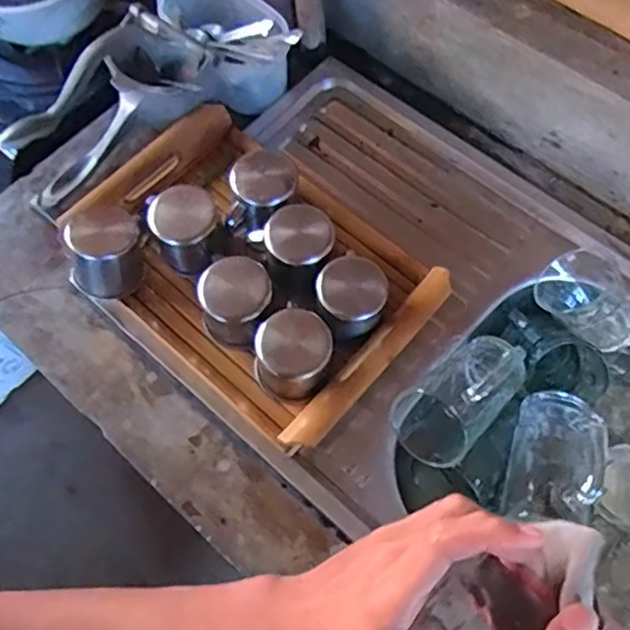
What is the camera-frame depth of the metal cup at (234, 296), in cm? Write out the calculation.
Edges: (237, 255), (236, 347)
True size parallel to the image plane ≈ 8.5 cm
Apparent size = sqrt((237 - 236)^2 + (347 - 255)^2) = 92 px
Focal length ≈ 640 px
Distance from the camera = focal length * true size / apparent size = 640 * 8.5 / 92 = 59.1 cm
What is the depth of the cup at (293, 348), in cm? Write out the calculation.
Edges: (293, 307), (293, 400)
True size parallel to the image plane ≈ 8.3 cm
Apparent size = 400 - 307 = 93 px
Distance from the camera = focal length * true size / apparent size = 640 * 8.3 / 93 = 57.1 cm
